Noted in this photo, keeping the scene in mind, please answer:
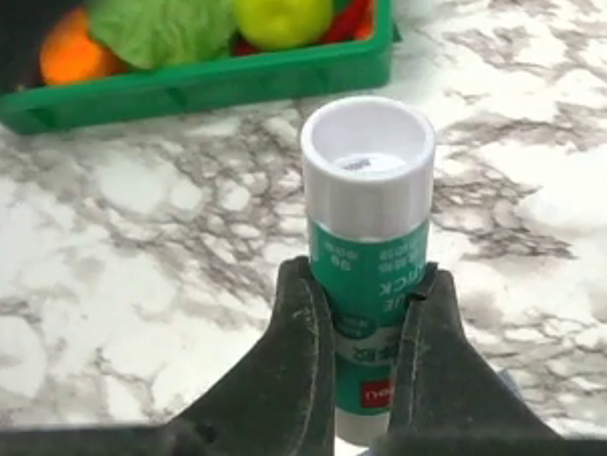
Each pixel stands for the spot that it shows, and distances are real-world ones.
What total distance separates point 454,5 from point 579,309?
0.926ft

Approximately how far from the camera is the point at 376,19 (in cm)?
56.8

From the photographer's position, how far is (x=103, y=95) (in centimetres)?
63.8

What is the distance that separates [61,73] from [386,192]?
0.611 metres

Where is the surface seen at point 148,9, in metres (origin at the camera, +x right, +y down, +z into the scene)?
(-0.115, -0.164, 0.607)

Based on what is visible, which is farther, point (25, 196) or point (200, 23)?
point (25, 196)

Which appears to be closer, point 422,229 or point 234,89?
point 422,229

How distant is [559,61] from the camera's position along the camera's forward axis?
0.568 m

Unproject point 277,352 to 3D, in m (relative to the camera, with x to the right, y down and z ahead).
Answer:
(-0.003, 0.016, 0.108)

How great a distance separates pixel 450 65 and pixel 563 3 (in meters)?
0.102

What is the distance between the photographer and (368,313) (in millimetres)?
130

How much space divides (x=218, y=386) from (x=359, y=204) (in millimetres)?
33

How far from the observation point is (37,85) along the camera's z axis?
711 mm

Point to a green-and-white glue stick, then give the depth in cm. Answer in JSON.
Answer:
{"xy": [370, 226], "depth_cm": 11.6}

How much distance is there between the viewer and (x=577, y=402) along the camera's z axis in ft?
1.487

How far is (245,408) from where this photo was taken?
9.2cm

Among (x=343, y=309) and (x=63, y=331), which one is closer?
(x=343, y=309)

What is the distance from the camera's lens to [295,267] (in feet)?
0.475
